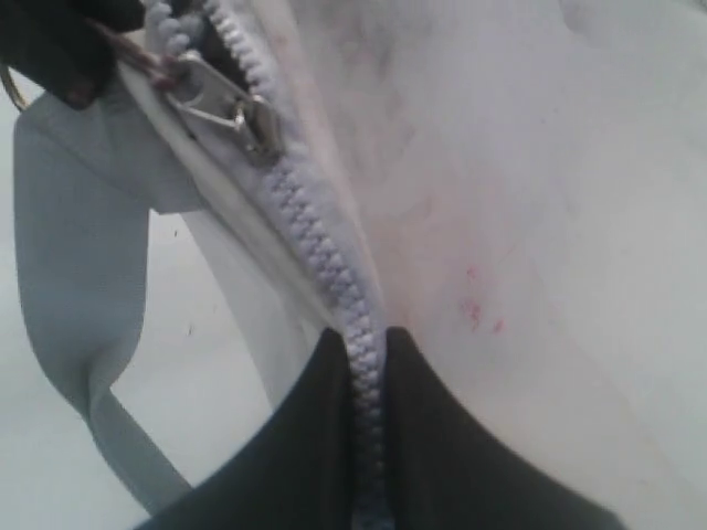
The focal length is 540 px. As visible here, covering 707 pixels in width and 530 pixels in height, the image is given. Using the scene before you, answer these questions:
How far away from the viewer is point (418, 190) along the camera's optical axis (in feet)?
0.988

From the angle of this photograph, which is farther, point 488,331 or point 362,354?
point 488,331

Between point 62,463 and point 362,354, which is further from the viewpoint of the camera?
point 62,463

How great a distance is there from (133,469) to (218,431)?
0.050m

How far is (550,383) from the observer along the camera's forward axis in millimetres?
267

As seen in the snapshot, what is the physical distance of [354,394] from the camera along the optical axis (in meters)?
0.096

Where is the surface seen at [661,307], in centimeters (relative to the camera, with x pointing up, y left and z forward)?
(-3.3, -15.1, 27.0)

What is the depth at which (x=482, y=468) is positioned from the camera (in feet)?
0.223

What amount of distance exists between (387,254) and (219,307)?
10.1 cm

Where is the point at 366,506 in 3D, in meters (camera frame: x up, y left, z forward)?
(-0.049, -0.003, 0.101)

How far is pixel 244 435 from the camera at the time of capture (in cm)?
29.2

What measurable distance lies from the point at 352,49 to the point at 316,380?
0.274 meters

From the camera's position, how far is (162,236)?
32.7 cm

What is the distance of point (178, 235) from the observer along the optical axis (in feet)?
1.071

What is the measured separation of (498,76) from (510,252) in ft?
0.339

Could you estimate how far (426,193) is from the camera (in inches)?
11.81

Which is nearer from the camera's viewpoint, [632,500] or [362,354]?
[362,354]

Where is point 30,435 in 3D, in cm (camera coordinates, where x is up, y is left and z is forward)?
(-10.9, 17.9, 30.6)

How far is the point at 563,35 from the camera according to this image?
315mm

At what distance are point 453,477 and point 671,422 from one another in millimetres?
243

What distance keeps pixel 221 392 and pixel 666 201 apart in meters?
0.256
